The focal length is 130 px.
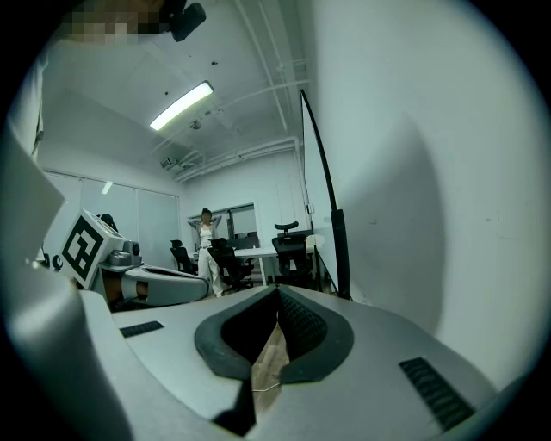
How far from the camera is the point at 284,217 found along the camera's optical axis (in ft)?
8.861

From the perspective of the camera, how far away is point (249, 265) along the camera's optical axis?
90.08 inches

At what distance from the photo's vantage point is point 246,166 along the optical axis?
298.4 centimetres

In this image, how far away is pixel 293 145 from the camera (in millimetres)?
2560

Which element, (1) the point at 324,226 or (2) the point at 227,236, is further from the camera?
(2) the point at 227,236

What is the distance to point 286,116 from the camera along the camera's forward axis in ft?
8.096

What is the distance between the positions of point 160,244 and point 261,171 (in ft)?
10.175

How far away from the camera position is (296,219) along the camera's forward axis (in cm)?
263.3

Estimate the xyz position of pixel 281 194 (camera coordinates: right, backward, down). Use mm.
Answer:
(88, -2750, -559)

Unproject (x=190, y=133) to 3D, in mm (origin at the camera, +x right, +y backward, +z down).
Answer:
(-2122, -2507, -2127)

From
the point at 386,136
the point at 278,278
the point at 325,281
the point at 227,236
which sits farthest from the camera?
the point at 227,236

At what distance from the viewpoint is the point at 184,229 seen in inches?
128.64

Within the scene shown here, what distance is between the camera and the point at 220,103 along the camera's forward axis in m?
1.516

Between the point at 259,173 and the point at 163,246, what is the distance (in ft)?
10.019

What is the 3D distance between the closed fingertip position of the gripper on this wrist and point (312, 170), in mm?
808

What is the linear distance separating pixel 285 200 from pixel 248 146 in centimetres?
144.3

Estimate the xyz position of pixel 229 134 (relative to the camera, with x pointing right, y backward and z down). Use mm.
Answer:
(-1190, -2811, -2143)

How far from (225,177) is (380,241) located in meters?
3.378

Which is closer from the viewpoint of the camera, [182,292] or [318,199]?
[182,292]

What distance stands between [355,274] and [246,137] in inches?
143.14

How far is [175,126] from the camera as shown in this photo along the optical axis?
5.753 feet

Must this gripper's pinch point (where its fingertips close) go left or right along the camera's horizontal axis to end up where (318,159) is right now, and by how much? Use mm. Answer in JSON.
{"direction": "right", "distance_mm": 177}

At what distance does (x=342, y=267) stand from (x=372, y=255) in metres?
0.711

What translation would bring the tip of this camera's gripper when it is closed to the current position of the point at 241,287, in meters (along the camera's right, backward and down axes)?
(-0.652, -2.111, 1.191)

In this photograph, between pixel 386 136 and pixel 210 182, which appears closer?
pixel 386 136

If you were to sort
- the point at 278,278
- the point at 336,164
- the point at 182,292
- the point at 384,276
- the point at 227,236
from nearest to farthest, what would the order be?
the point at 182,292 → the point at 384,276 → the point at 336,164 → the point at 278,278 → the point at 227,236

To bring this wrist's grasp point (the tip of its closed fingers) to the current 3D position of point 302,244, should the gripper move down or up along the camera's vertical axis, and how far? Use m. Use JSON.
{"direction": "down", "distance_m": 0.293}
